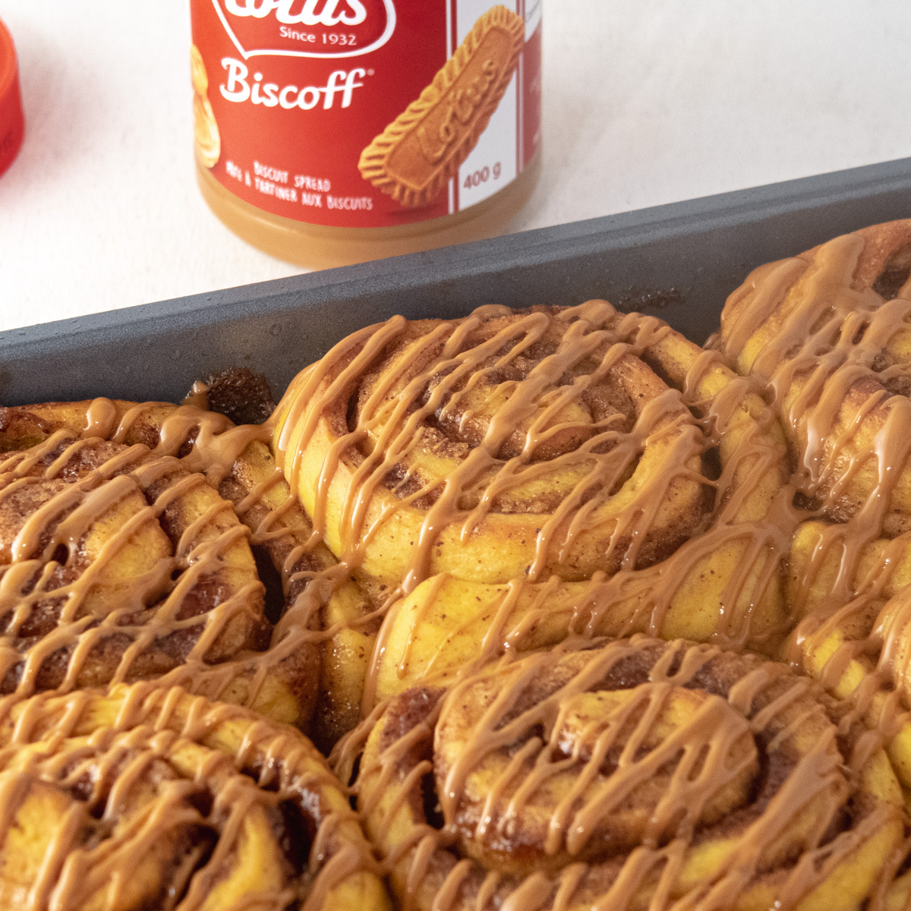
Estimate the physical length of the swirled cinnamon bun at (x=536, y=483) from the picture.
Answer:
9.0 centimetres
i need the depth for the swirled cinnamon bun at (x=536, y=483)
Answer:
29.6 centimetres
